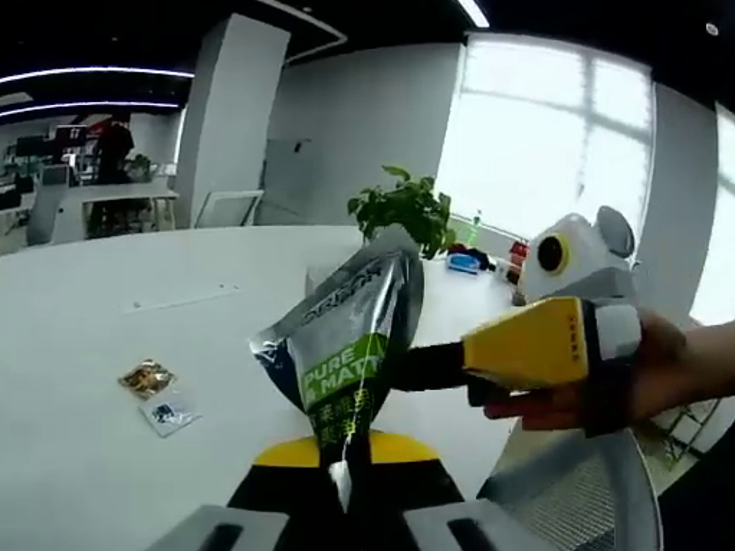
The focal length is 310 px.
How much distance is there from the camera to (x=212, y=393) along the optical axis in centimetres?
32.8

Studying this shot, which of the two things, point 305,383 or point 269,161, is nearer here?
point 305,383

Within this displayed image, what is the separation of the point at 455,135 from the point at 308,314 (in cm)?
271.1

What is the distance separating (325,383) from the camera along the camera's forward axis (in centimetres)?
10.5

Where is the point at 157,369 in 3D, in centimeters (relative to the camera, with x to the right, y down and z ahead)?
(-28.8, 12.6, 33.1)

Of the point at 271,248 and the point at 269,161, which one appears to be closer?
the point at 271,248

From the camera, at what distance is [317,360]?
11.5 centimetres

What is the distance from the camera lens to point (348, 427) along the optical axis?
0.089 metres

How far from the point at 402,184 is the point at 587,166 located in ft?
5.933

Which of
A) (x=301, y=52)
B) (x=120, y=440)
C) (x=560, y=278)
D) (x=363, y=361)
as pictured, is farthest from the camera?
(x=301, y=52)

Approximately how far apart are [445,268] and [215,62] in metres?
2.758

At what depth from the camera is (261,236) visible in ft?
3.712

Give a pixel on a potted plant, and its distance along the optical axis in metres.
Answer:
[404, 209], 0.978 metres

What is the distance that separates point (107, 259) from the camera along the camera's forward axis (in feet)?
2.012

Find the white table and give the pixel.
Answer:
[49,337]

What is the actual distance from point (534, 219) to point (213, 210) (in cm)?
220.6

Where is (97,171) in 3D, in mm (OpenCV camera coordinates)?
(-3332, -1391, 2498)

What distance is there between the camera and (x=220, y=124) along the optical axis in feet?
7.782

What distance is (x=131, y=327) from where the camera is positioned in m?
0.395

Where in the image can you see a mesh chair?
[583,504]
